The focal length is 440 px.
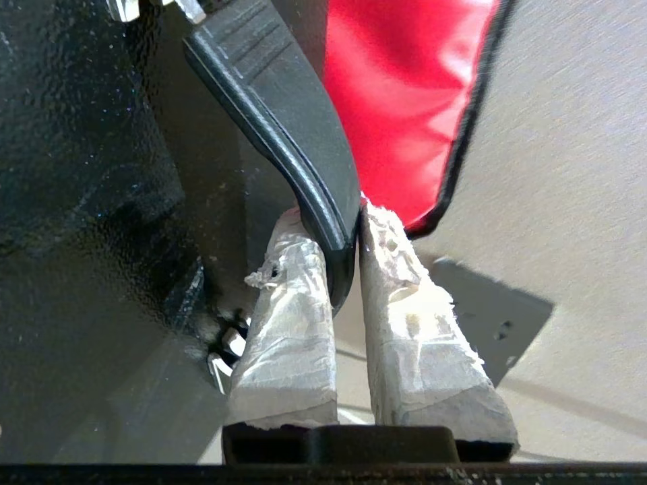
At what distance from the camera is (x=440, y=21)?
20.9 centimetres

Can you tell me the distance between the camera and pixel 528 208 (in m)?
0.277

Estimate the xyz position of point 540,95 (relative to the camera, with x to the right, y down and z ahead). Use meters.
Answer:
(0.113, -0.077, 0.231)

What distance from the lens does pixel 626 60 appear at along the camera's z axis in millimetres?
205

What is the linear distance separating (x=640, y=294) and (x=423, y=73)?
0.651 ft

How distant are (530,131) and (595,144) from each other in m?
0.032

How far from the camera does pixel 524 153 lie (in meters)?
0.256

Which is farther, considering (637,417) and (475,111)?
(637,417)

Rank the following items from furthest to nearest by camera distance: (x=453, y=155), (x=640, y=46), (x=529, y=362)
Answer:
(x=529, y=362), (x=453, y=155), (x=640, y=46)

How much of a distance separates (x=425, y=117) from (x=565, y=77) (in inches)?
2.77

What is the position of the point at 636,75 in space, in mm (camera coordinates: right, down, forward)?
(145, -78, 206)

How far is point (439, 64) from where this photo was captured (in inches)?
8.91

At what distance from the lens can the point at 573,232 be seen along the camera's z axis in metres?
0.274

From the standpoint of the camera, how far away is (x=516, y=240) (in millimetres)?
297

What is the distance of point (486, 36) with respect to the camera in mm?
222

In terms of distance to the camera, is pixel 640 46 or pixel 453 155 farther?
pixel 453 155

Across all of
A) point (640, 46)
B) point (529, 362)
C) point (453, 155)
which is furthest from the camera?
point (529, 362)

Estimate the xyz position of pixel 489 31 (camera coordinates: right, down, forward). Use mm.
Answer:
(83, -105, 220)

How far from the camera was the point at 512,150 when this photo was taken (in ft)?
0.845

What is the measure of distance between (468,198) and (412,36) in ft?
0.385

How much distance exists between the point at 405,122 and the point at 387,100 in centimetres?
1.7

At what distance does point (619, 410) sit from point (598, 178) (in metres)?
0.224
